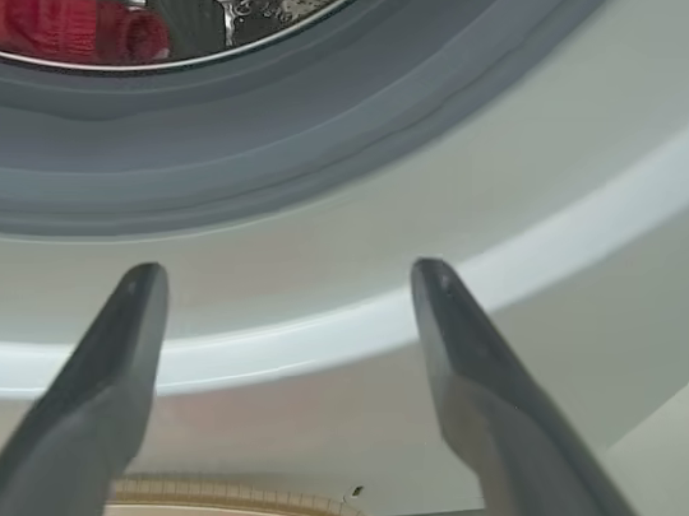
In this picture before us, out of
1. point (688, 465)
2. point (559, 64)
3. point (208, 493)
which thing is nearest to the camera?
point (559, 64)

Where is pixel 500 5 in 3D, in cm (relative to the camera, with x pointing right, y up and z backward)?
(4.1, 6.7, -16.4)

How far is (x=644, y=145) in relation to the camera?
0.20m

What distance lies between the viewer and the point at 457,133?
180 mm

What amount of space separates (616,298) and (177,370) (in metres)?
0.16

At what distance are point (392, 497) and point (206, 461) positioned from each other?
139 mm

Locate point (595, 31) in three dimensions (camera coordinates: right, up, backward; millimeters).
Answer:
(67, 61, -169)

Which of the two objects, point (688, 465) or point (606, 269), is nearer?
point (606, 269)

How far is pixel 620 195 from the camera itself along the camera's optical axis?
20.2cm

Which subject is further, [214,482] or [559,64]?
[214,482]

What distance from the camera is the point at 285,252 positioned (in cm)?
19.7

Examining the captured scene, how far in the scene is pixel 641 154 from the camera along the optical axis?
0.20m

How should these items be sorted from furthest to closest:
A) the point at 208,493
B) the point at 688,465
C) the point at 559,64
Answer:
the point at 688,465
the point at 208,493
the point at 559,64

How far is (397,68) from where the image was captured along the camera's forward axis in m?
0.18

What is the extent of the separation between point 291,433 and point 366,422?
0.03 meters

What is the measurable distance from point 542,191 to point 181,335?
0.436 ft

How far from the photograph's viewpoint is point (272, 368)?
8.96 inches

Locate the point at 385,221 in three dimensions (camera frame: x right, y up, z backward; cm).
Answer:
(1.3, 1.2, -19.6)

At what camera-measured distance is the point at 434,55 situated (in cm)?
17.1

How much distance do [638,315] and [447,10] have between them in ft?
0.44

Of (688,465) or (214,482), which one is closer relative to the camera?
(214,482)

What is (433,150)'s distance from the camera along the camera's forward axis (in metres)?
0.18

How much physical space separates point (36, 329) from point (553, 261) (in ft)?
0.58
